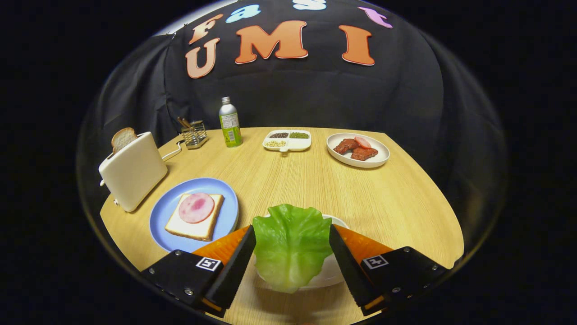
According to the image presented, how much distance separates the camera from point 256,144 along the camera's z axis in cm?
50.0

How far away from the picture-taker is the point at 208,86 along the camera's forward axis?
24.90 inches

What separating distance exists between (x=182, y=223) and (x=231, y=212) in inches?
3.83

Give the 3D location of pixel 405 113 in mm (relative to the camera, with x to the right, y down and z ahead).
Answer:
(592, -326, 547)

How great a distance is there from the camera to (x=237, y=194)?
29.1 cm

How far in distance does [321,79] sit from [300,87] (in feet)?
0.351

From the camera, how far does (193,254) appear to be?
64 millimetres

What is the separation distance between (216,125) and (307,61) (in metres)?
0.671

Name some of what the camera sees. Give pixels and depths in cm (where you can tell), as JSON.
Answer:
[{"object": "white tray", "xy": [336, 270]}, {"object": "bread slice", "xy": [195, 228], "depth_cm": 18.5}, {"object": "wooden table", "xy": [315, 189], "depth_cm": 30.3}, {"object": "lettuce leaf", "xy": [292, 246]}]

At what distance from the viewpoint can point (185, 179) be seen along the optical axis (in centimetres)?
32.5

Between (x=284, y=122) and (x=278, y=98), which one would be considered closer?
(x=278, y=98)

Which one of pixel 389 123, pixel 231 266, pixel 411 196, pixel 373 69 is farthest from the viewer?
pixel 389 123

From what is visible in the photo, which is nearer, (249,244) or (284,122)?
(249,244)

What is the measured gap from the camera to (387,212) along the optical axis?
23.7 centimetres

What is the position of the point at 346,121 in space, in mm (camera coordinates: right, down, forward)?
(267, -265, 655)

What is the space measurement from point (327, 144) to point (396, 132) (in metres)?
0.523

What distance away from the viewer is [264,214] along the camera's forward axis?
0.248 metres

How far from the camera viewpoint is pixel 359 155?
39.0cm
